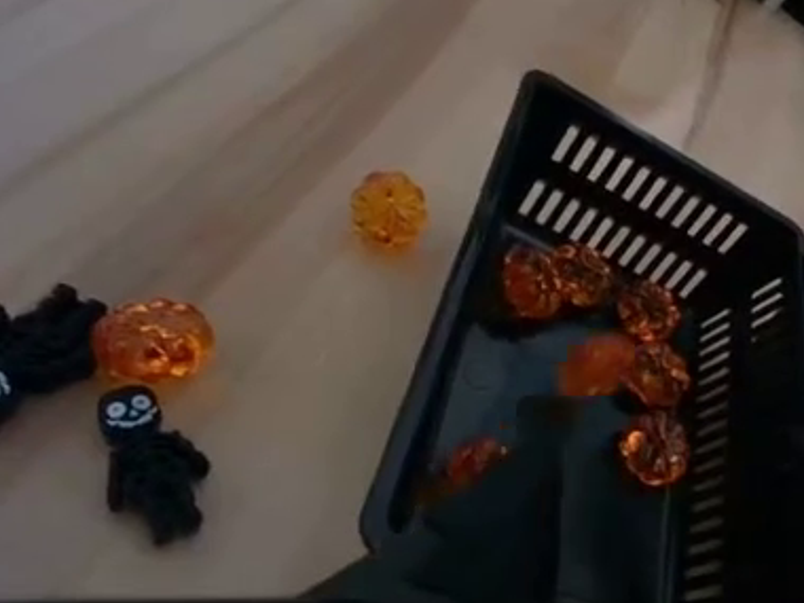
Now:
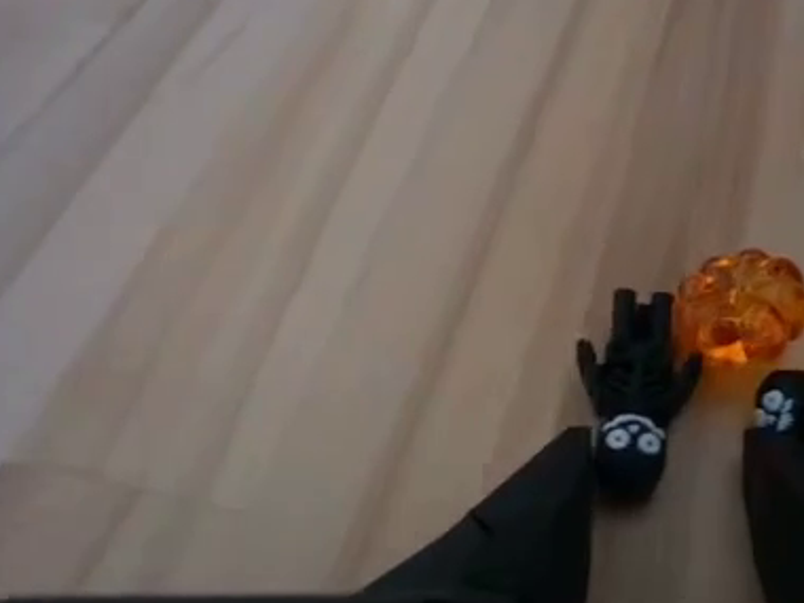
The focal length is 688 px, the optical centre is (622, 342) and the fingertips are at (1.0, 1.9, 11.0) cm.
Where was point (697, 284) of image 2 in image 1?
[128, 308]
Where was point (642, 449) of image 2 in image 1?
out of view
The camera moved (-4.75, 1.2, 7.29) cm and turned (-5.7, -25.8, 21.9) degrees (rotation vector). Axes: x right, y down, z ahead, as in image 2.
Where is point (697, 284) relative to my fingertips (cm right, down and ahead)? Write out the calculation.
Match in image 1: (128, 308)
Lens distortion: small
Without the rotation = (128, 308) rotated by (5.7, 25.8, -21.9) degrees = (503, 353)
Disparity in x = 503 - 697 = -194 px
Pixels from centre = 503 - 622 = -119 px
Depth = (focal length · move right - pixels from centre · move ahead) / disparity = (688 · (-4.75) - (-119) · 7.29) / (-194) = (-3268 - (-867.51)) / (-194) = -2400.49 / (-194) = 12.4 cm
Right of the camera = (x - centre x) · depth / focal length = (697 - 622) · 12.4 / 688 = 1.4 cm
Down from the camera = (y - centre y) · depth / focal length = (284 - 342) · 12.4 / 688 = -1.0 cm
From the fingertips = (right, down, depth) - fingertips = (1.4, -1.0, 12.4) - (1.0, 1.9, 11.0) = (0.4, -2.9, 1.4) cm
Would closing now pinch that exact spot? no
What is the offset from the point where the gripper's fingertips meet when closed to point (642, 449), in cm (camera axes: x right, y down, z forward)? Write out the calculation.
Match in image 1: out of view, so can't triangulate
Depth ≈ 10.5 cm
Right of the camera = (x - centre x) · depth / focal length = (642 - 622) · 10.5 / 688 = 0.3 cm
Down from the camera = (y - centre y) · depth / focal length = (449 - 342) · 10.5 / 688 = 1.6 cm
From the fingertips = (right, down, depth) - fingertips = (0.3, 1.6, 10.5) - (1.0, 1.9, 11.0) = (-0.7, -0.3, -0.5) cm
Would closing now pinch that exact spot? yes
